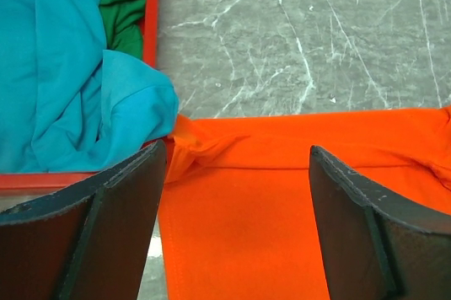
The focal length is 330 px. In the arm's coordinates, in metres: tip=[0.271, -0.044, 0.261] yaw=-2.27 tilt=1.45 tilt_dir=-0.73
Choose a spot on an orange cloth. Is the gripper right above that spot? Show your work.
Orange cloth: at (243, 251)
Where the gripper would land: (190, 248)
Gap right in the picture ≈ 0.057 m
Gap up in the picture ≈ 0.000 m
Picture right, in the arm's axes = (cos(yaw), sin(yaw)) = (cos(-2.27), sin(-2.27)) = (-0.644, -0.765)
Picture up, in the arm's axes = (-sin(yaw), cos(yaw)) = (0.765, -0.644)
Move = gap right * picture right + gap up * picture up = 0.057 * (-0.644, -0.765) + 0.000 * (0.765, -0.644) = (-0.037, -0.044) m
Target = tip + move = (0.271, -0.044) + (-0.037, -0.044) = (0.234, -0.088) m
Distance to move = sqrt((-0.037)^2 + (-0.044)^2) = 0.057 m
Lined up (within 0.02 m)? 0.057 >= 0.02, so no
